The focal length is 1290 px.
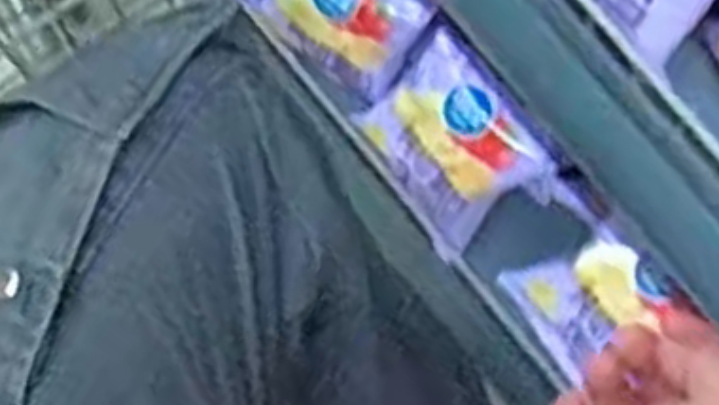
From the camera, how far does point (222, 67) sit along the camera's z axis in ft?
1.829

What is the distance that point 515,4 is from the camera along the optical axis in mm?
625

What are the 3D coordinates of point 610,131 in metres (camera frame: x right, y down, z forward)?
(0.119, -0.034, 0.621)

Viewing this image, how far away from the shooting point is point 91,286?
48.8 cm

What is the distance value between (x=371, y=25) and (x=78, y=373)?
0.408 meters

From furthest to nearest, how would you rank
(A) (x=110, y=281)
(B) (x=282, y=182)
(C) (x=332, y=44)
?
(C) (x=332, y=44), (B) (x=282, y=182), (A) (x=110, y=281)

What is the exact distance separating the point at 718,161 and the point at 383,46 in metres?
0.312

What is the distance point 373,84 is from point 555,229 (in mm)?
161

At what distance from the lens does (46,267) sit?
1.570 feet

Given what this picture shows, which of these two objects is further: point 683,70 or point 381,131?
point 381,131

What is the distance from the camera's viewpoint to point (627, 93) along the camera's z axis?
591 millimetres

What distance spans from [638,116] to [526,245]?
306 mm

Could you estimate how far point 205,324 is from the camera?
520 mm

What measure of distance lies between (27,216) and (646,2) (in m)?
0.265

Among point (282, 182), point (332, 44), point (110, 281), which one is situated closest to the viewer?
point (110, 281)

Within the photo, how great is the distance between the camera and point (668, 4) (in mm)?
540

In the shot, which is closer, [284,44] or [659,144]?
[659,144]

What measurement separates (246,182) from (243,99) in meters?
0.037

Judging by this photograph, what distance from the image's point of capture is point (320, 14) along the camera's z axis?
33.30 inches

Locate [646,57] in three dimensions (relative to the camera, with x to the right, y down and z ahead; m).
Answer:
(0.123, -0.062, 0.559)

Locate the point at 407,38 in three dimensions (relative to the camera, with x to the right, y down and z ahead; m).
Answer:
(0.032, -0.110, 0.872)

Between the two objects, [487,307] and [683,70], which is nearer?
[683,70]

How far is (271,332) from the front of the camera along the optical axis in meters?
0.547
